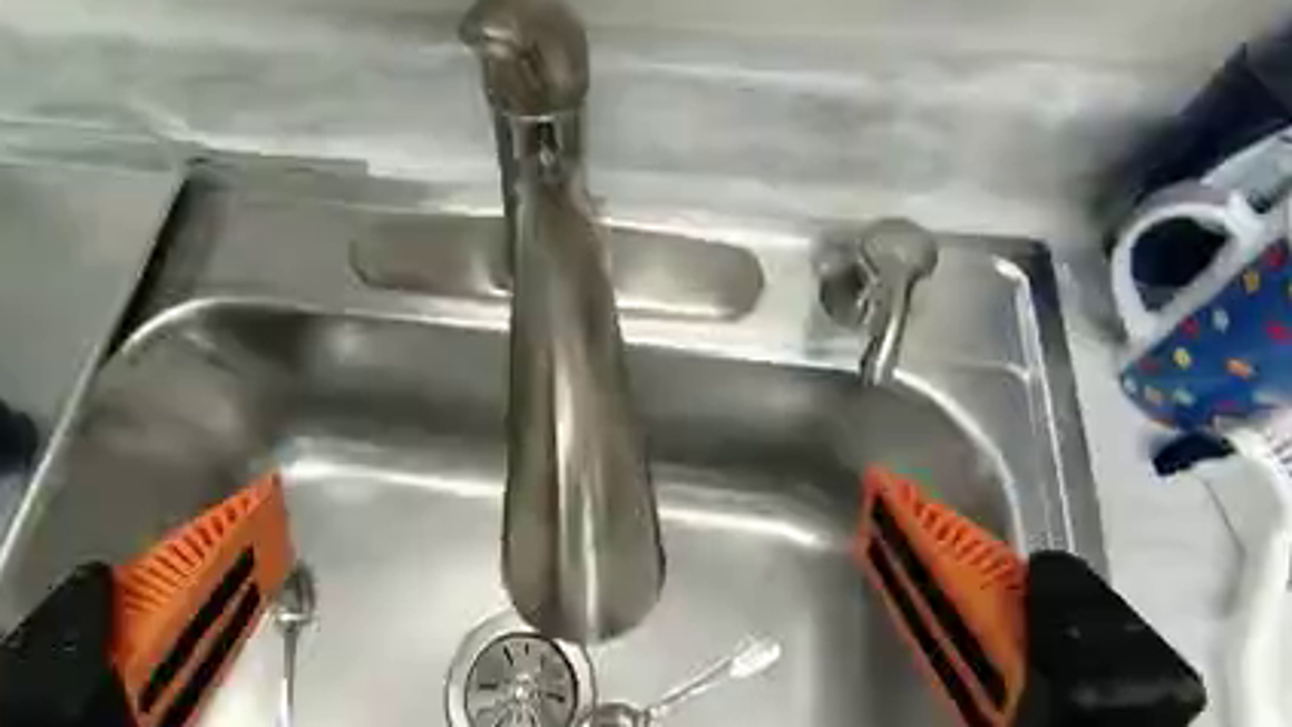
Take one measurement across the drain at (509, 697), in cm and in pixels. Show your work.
True size ≈ 9.9 cm
Endpoints: (450, 671), (570, 724)
Apparent size = √((570 - 450)² + (724 - 671)²) = 131 px
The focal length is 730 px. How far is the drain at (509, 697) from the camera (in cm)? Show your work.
Depth = focal length × true size / apparent size = 730 × 9.9 / 131 = 55.2 cm
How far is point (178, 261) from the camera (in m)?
0.479
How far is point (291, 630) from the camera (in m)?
0.572
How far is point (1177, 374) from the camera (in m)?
0.380
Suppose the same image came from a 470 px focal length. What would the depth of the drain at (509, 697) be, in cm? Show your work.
Depth = focal length × true size / apparent size = 470 × 9.9 / 131 = 35.5 cm
